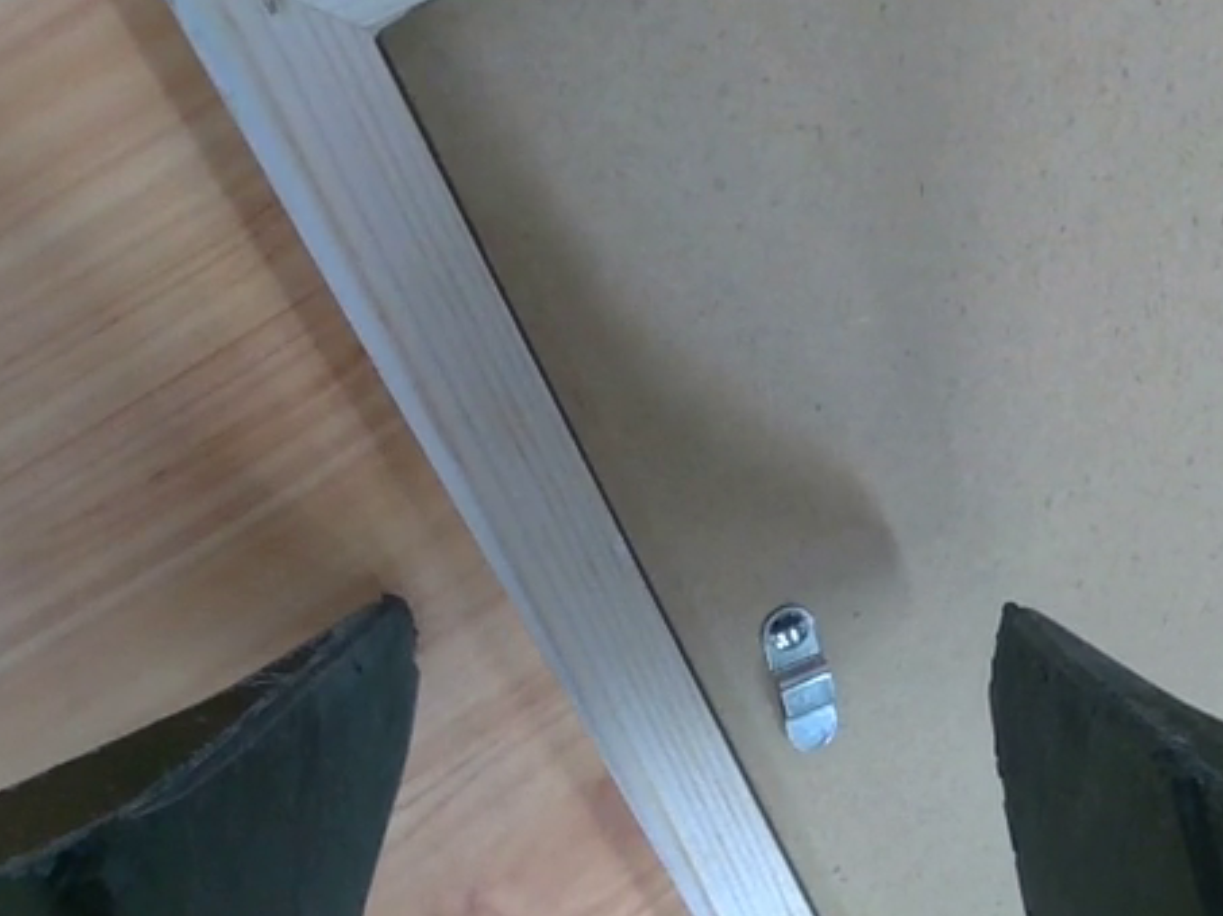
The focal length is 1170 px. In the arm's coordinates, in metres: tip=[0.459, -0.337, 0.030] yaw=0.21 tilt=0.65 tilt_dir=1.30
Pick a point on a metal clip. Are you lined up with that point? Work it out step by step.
Metal clip: at (803, 676)
Where the gripper would land if lowered straight down: (662, 584)
Offset right in the picture ~ 0.023 m
Offset up in the picture ~ -0.018 m
Picture right, in the arm's axes = (cos(yaw), sin(yaw)) = (cos(0.21), sin(0.21)) = (0.978, 0.208)
Picture up, in the arm's axes = (-sin(yaw), cos(yaw)) = (-0.208, 0.978)
Move = offset right * picture right + offset up * picture up = 0.023 * (0.978, 0.208) + (-0.018) * (-0.208, 0.978) = (0.026, -0.013) m
Target = tip + move = (0.459, -0.337) + (0.026, -0.013) = (0.485, -0.350) m
Distance to move = sqrt(0.026**2 + (-0.013)**2) = 0.029 m
Lined up (within 0.02 m)? 0.029 >= 0.02, so no
